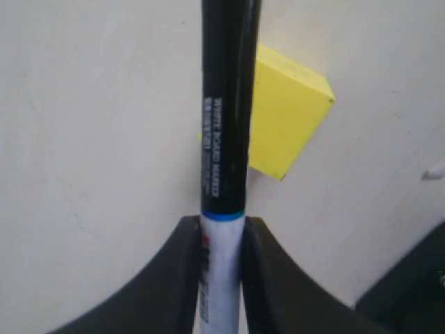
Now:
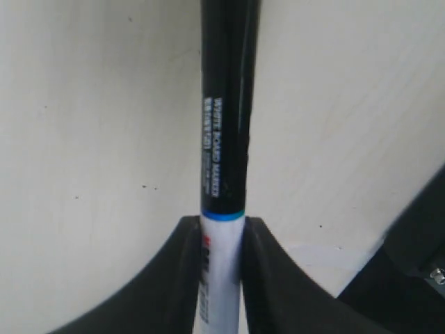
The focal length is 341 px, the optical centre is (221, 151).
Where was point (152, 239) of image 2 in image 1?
hidden
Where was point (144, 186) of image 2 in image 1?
hidden
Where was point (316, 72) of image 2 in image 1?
[321, 181]
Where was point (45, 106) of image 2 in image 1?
[179, 163]
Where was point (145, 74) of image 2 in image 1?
hidden
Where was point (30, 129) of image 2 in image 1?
[167, 172]
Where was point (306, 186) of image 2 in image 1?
[308, 248]
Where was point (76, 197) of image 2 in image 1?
[174, 214]
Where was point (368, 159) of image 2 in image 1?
[349, 242]
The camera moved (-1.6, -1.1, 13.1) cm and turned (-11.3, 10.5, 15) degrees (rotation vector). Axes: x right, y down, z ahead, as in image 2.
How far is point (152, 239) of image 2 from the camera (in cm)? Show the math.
Match in image 1: hidden, so can't triangulate
Estimated depth ≈ 20.2 cm
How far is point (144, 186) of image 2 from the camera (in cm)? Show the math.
Match in image 1: hidden, so can't triangulate
Estimated depth ≈ 18.0 cm
